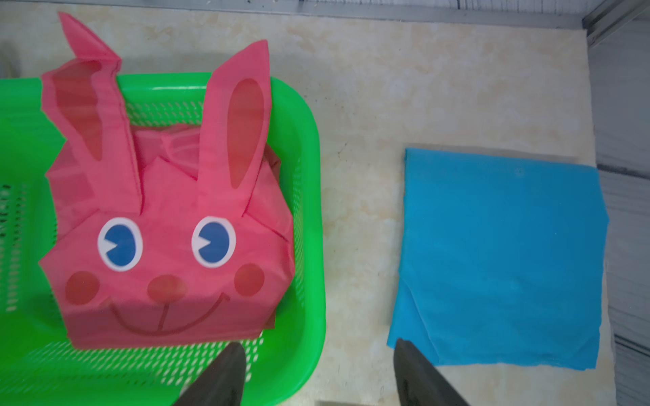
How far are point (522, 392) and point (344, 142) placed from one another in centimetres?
35.6

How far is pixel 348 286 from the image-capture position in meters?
0.281

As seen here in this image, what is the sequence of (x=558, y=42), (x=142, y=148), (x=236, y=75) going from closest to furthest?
(x=236, y=75)
(x=142, y=148)
(x=558, y=42)

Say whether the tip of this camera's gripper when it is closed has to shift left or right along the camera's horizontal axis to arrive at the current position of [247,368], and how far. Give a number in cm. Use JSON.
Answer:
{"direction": "left", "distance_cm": 6.9}

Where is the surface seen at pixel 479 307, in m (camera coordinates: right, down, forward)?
(0.182, 0.098, 0.260)

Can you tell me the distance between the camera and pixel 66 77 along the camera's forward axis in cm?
19.2

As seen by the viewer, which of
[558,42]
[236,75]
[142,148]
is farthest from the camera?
[558,42]

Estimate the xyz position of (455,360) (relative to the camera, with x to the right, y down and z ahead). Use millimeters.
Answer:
(149, 150, 252)

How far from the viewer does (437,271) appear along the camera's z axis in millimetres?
265

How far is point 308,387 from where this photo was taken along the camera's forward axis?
26.8 centimetres

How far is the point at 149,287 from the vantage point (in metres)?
0.249

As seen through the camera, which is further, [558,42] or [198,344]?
[558,42]

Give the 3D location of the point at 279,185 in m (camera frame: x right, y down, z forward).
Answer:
(-0.049, -0.033, 0.273)

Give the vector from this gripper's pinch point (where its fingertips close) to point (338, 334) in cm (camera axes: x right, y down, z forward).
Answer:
(2.0, 8.3, 18.0)

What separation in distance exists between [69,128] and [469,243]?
0.418 metres

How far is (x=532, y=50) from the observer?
32.5 centimetres

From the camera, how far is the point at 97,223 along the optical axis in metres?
0.245

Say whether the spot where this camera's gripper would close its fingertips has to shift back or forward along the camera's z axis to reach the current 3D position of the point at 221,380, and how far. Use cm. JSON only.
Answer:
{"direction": "back", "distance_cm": 2.4}

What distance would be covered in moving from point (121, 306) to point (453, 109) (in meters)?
0.461

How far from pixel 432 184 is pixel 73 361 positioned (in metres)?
0.414

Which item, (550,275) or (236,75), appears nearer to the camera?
(236,75)

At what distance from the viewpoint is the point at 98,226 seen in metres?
0.245

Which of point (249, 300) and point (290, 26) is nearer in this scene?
point (249, 300)

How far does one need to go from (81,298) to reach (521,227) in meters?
0.503

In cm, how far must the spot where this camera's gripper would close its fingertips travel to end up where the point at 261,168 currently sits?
17.7

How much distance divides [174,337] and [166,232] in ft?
0.340

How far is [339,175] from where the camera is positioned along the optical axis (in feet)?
0.970
